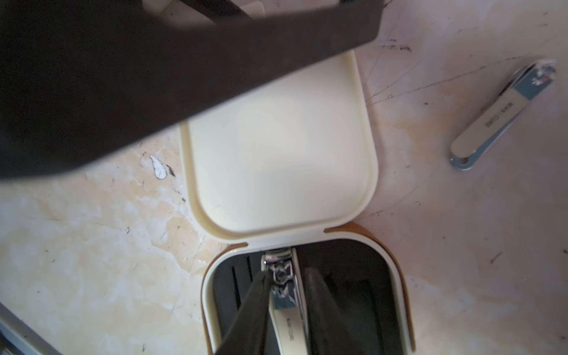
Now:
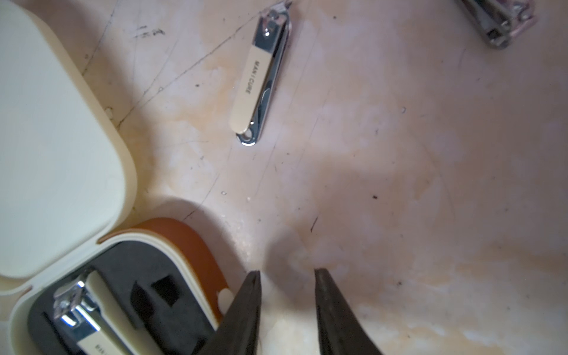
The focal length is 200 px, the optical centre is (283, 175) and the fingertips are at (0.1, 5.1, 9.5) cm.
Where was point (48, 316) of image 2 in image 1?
[235, 271]
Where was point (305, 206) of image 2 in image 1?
[493, 239]
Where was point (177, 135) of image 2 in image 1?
[391, 140]
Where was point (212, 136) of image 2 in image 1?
[424, 150]
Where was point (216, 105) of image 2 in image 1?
[437, 125]
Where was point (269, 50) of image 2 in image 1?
[529, 97]
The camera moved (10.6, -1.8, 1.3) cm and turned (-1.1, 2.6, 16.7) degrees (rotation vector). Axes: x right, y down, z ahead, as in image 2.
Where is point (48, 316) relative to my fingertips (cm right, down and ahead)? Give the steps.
Match in image 1: (235, 271)
Lens distortion: small
With the camera's turn undone = (235, 271) rotated by (1.1, -2.6, -16.7) degrees = (255, 278)
Shift in x = 255 − 48 = 207 px
Pixels from centre = 255 − 283 = -28 px
Depth = (focal length × move right − pixels from centre × move ahead) ÷ shift = (200 × 10.6 − (-28) × 1.3) ÷ 207 = (2120 − (-36.4)) ÷ 207 = 2156.4 ÷ 207 = 10.4 cm
Right of the camera ≈ -12.3 cm
Down from the camera ≈ 6.9 cm
From the fingertips = (right, down, depth) − fingertips = (-12.3, 6.9, 10.4) − (0.1, 5.1, 9.5) = (-12.4, 1.8, 0.9) cm
Would the fingertips close on that exact spot? no
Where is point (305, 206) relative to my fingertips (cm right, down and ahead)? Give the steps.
Match in image 1: (493, 239)
Lens distortion: small
With the camera's turn undone = (493, 239) rotated by (1.1, -2.6, -16.7) degrees = (483, 173)
Shift in x = 483 − 305 = 178 px
Pixels from centre = 483 − 283 = 200 px
Depth = (focal length × move right − pixels from centre × move ahead) ÷ shift = (200 × 10.6 − 200 × 1.3) ÷ 178 = (2120 − 260) ÷ 178 = 1860 ÷ 178 = 10.4 cm
Right of the camera = (x − centre x) × depth ÷ focal length = (305 − 283) × 10.4 ÷ 200 = 1.1 cm
Down from the camera = (y − centre y) × depth ÷ focal length = (206 − 175) × 10.4 ÷ 200 = 1.6 cm
From the fingertips = (right, down, depth) − fingertips = (1.1, 1.6, 10.4) − (0.1, 5.1, 9.5) = (1.0, -3.5, 0.9) cm
Would the fingertips close on that exact spot? no
